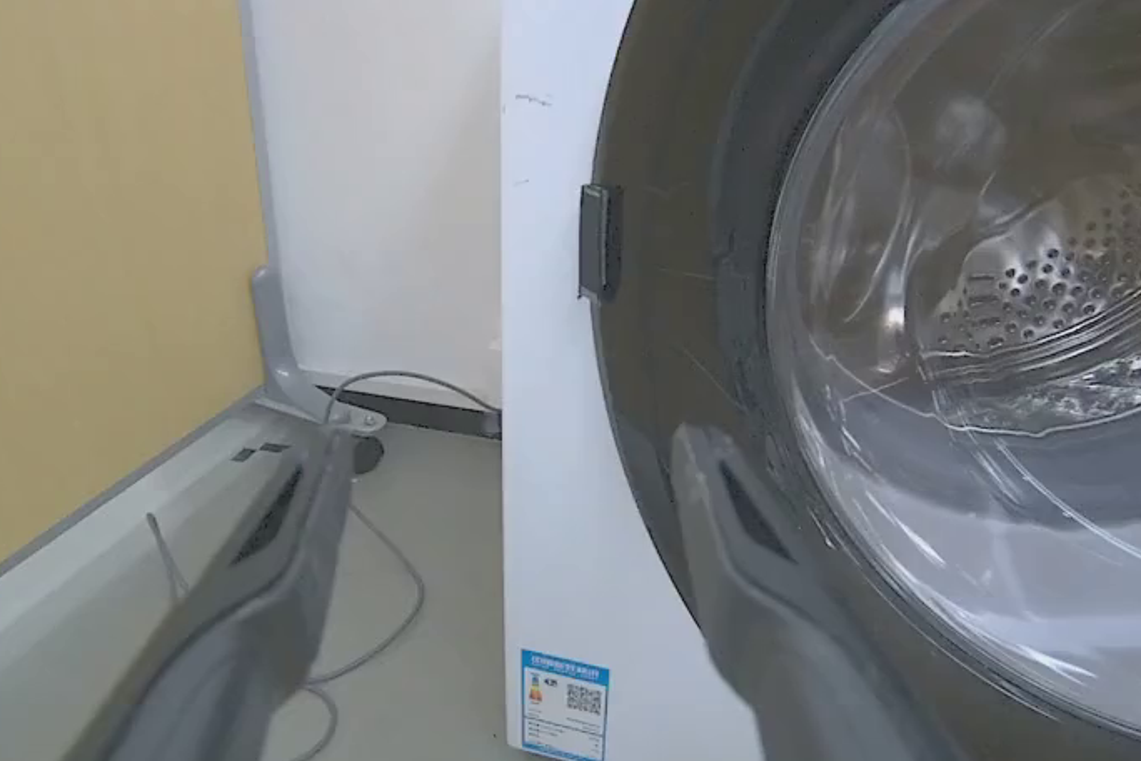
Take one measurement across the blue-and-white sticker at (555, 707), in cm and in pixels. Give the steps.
True size ≈ 6.8 cm
Edge pixels: (520, 705), (605, 711)
Size in the image = √((605 − 520)² + (711 − 705)²) = 85 px
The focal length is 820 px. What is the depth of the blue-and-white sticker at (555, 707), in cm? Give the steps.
Depth = focal length × true size / size in the image = 820 × 6.8 / 85 = 65.6 cm
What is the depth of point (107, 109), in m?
0.86
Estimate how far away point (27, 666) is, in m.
0.81
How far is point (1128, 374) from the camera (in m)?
0.44
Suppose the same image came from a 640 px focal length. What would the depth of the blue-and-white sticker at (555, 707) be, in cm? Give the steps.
Depth = focal length × true size / size in the image = 640 × 6.8 / 85 = 51.2 cm
